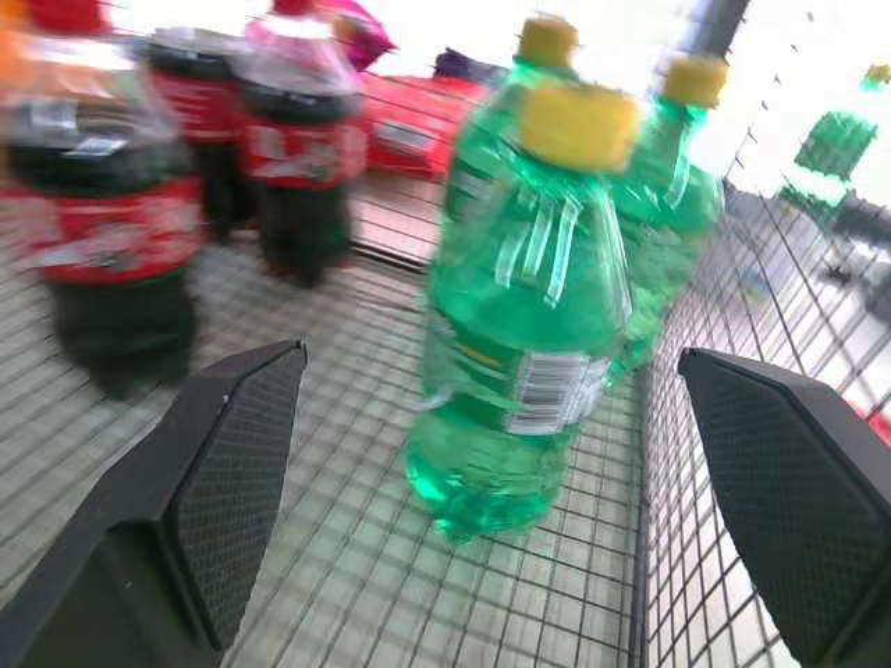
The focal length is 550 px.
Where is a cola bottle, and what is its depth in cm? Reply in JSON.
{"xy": [304, 135], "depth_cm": 28.5}
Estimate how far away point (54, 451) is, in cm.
23.2
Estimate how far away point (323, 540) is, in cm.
22.2
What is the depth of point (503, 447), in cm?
18.1
